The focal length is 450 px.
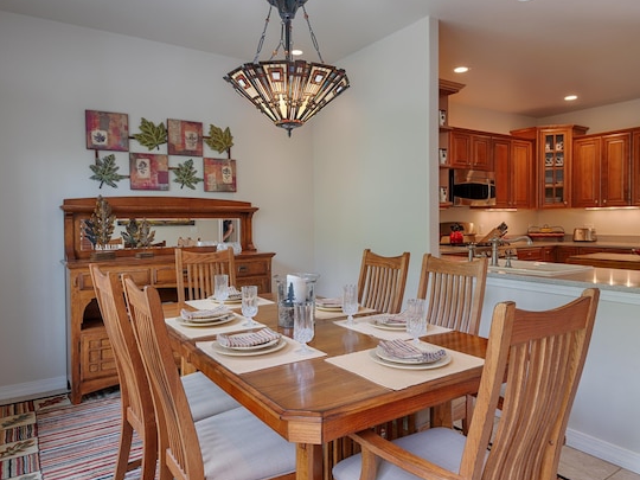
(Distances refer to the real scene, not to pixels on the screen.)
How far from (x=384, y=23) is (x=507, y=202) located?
139 inches

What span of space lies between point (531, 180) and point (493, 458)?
601 centimetres

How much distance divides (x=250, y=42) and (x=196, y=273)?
6.89 feet

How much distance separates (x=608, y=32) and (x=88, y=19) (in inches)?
161

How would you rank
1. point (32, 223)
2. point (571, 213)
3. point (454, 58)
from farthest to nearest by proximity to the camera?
point (571, 213) > point (454, 58) > point (32, 223)

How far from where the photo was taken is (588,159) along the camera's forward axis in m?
6.11

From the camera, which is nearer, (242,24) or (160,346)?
(160,346)

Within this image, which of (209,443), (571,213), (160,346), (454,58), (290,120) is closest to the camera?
(160,346)

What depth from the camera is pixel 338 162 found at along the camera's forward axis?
173 inches

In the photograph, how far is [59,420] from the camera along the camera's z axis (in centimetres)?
293

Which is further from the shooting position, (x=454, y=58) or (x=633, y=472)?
(x=454, y=58)

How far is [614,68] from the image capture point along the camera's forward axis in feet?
15.0

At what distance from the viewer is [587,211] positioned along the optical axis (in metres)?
6.53

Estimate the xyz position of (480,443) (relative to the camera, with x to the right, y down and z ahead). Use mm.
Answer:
(373, 473, 1051)

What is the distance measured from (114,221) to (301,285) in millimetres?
2192

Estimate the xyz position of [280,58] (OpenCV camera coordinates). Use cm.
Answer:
(-37, -169, 418)

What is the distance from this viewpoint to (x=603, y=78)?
4.93m

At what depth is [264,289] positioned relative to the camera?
3.99m

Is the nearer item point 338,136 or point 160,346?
point 160,346

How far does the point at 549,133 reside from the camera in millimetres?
6253

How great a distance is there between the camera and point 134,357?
171 cm

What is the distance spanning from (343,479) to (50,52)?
3.64 meters

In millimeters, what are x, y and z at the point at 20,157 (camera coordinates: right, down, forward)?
(-2218, -615, 3320)
